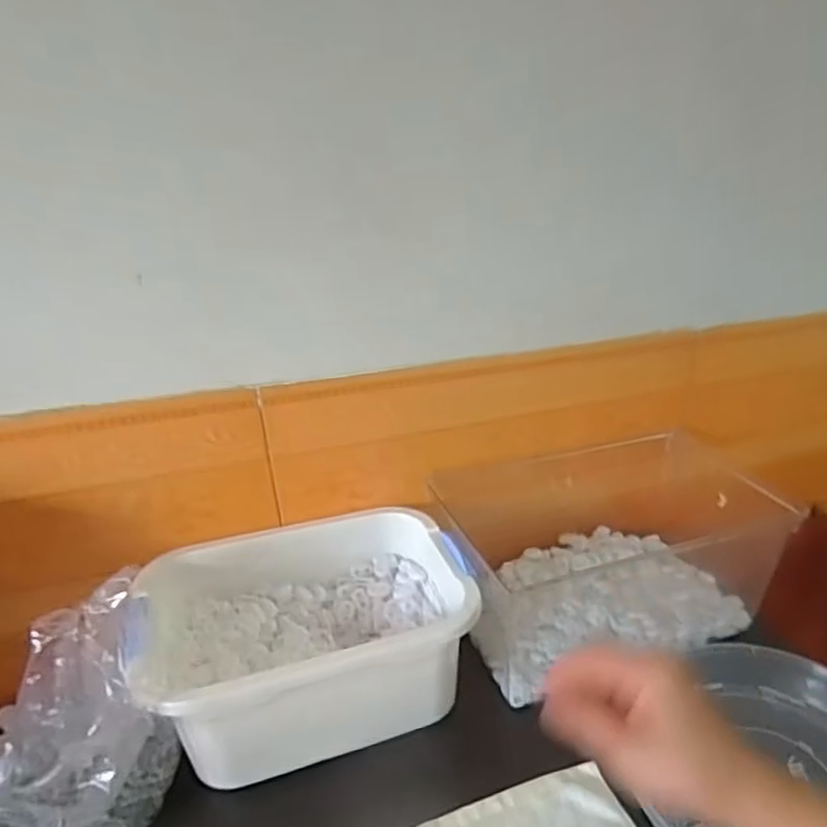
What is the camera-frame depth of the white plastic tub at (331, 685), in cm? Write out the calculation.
Opposite edges: (136, 692), (474, 583)
Actual size across the line of sight ≈ 30.1 cm
Size in pixels = √((474 - 136)² + (692 - 583)²) = 355 px
Focal length ≈ 660 px
Distance from the camera = focal length · actual size / size in pixels = 660 · 30.1 / 355 = 56.0 cm
